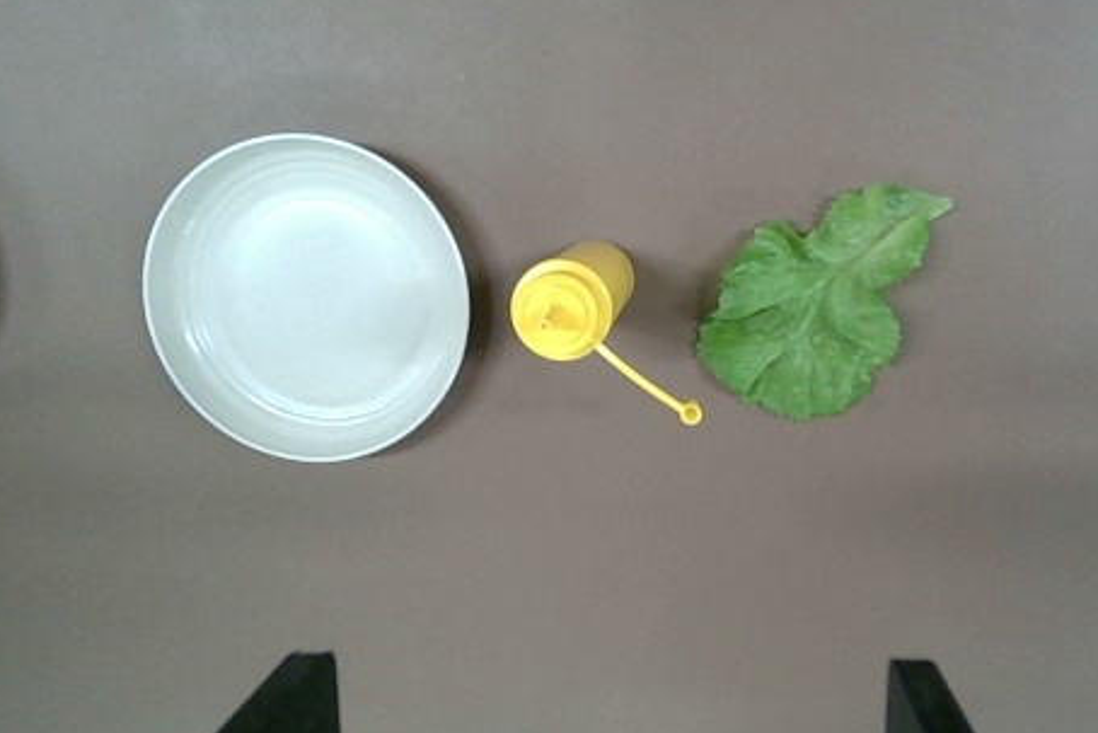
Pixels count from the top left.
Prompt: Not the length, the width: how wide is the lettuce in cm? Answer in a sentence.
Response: The lettuce is roughly 10.4cm across.

